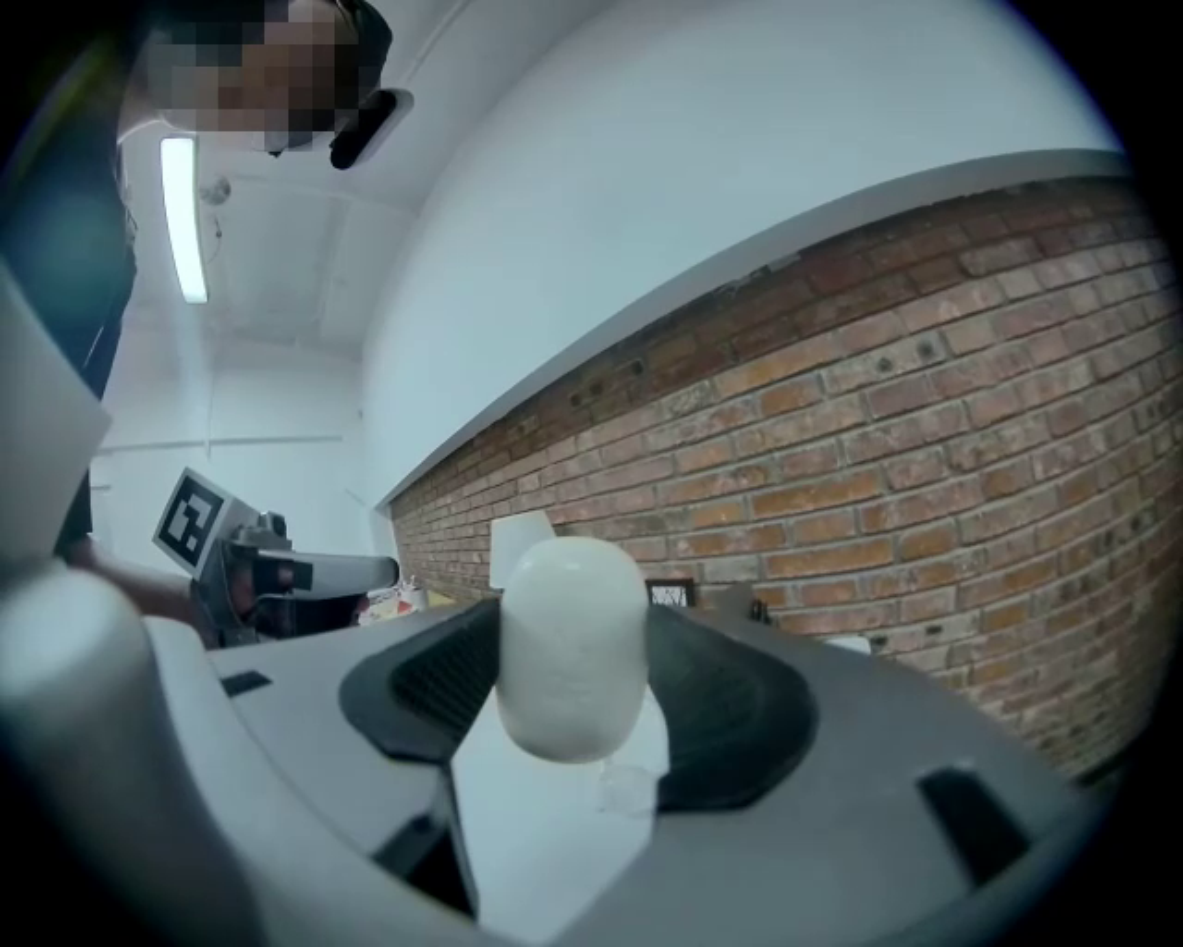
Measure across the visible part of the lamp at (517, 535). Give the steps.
Physical size ≈ 18.3 cm
Opposite edges: (490, 564), (541, 510)
Apparent size = √((541 - 490)² + (564 - 510)²) = 74 px
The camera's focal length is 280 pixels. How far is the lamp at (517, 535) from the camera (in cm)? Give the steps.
Depth = focal length × physical size / apparent size = 280 × 18.3 / 74 = 69.2 cm
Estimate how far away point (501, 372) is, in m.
0.687
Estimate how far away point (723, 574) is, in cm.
50.8
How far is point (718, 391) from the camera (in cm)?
49.9
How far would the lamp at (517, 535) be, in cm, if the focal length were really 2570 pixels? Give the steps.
Depth = focal length × physical size / apparent size = 2570 × 18.3 / 74 = 635.6 cm
